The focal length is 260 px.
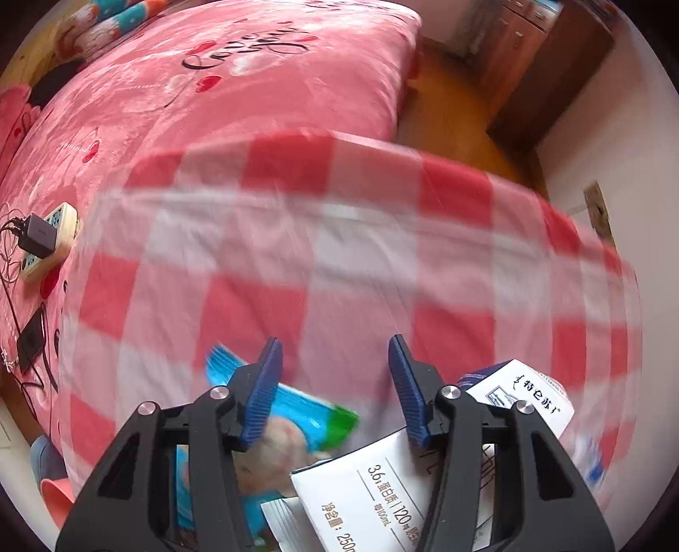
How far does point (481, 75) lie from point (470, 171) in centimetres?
173.1

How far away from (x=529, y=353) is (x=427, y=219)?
114 mm

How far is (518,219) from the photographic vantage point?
6.17 inches

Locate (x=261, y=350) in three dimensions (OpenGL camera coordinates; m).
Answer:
(-0.039, -0.037, -0.127)

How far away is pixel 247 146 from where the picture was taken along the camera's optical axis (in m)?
0.16

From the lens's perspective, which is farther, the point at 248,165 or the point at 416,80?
the point at 416,80

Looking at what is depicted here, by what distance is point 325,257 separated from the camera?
0.14 m

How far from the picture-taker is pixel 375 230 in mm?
148

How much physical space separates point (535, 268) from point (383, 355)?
132 mm

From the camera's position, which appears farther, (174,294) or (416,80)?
(416,80)

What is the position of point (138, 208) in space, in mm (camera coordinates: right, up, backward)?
(-147, 52, -148)

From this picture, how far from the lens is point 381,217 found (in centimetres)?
15.0

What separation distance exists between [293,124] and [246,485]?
0.35 m

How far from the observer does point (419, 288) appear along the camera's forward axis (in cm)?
14.1

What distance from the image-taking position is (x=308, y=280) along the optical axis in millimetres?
139

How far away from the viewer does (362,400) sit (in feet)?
0.40

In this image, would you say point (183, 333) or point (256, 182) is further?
point (256, 182)

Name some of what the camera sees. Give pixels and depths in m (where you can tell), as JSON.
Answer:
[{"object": "power strip", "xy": [66, 228]}, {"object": "blue snack wrapper", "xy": [297, 404], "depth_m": 0.114}, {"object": "white milk carton", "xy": [361, 488], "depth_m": 0.065}, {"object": "big bed", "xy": [263, 85], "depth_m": 0.311}]
